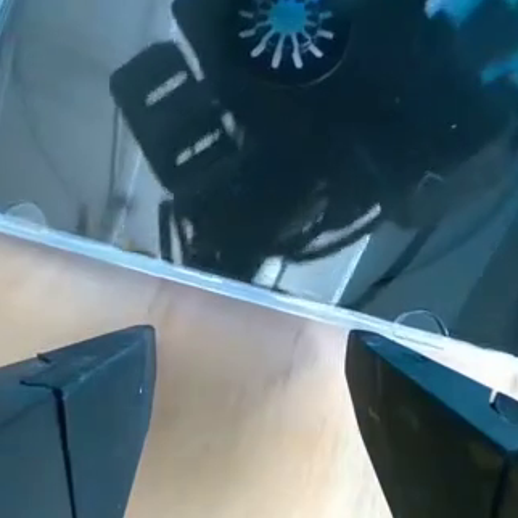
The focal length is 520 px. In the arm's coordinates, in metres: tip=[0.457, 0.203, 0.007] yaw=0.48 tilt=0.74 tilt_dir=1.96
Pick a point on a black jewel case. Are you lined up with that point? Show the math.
Black jewel case: pixel (280, 145)
Where the gripper would land if it went straight down: (252, 352)
Gap right in the picture ≈ 0.007 m
Gap up in the picture ≈ 0.050 m
Picture right, in the arm's axes = (cos(yaw), sin(yaw)) = (cos(0.48), sin(0.48)) = (0.887, 0.462)
Picture up, in the arm's axes = (-sin(yaw), cos(yaw)) = (-0.462, 0.887)
Move = gap right · picture right + gap up · picture up = 0.007 · (0.887, 0.462) + 0.050 · (-0.462, 0.887) = (-0.017, 0.048) m
Goal = tip + move = (0.457, 0.203) + (-0.017, 0.048) = (0.440, 0.251) m
Length of the move = √((-0.017)² + 0.048²) = 0.051 m
Lined up (within 0.02 m)? 0.051 ≥ 0.02, so no
